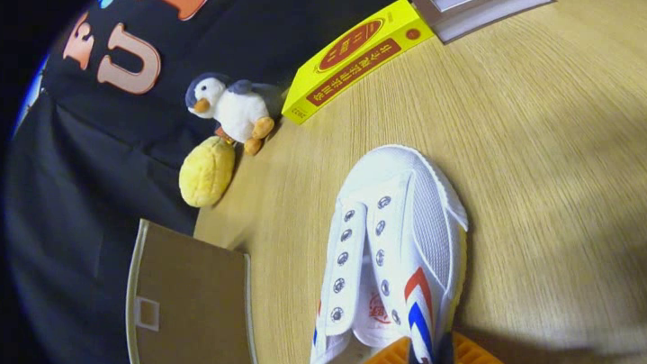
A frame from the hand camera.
Depth to the yellow carton at (353,60), please. Reply in plain English.
The photo places the yellow carton at (353,60) at a depth of 38.5 cm.
Depth to the counter at (611,177), please. Reply in plain English.
The photo places the counter at (611,177) at a depth of 10.7 cm.
Depth to the white shoe at (390,251), please. Reply in plain English.
The photo places the white shoe at (390,251) at a depth of 15.0 cm.
Depth to the plush penguin at (234,108), please. Reply in plain English.
The photo places the plush penguin at (234,108) at a depth of 56.4 cm.
Depth to the yellow lumpy toy at (207,170), please. Reply in plain English.
The photo places the yellow lumpy toy at (207,170) at a depth of 63.2 cm.
Depth to the spot at (594,341), please. Reply in plain English.
The photo places the spot at (594,341) at a depth of 7.7 cm.
Camera distance of the spot at (241,117)? Reply in plain English.
The distance from the camera to the spot at (241,117) is 56.9 cm.
How far into the scene is the spot at (419,266), counting from the camera? Reply in plain English.
From the viewpoint of this photo, the spot at (419,266) is 13.3 cm away.
